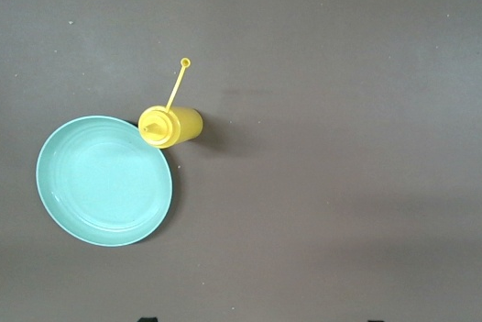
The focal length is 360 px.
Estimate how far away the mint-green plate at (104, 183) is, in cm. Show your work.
Actual size ≈ 19.9 cm
Edges: (51, 134), (154, 229)
Apparent size = √((154 - 51)² + (229 - 134)²) = 140 px
Depth = focal length · actual size / apparent size = 360 · 19.9 / 140 = 51.2 cm
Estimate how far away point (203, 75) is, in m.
0.522
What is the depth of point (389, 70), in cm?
53.2
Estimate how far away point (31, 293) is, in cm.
58.6
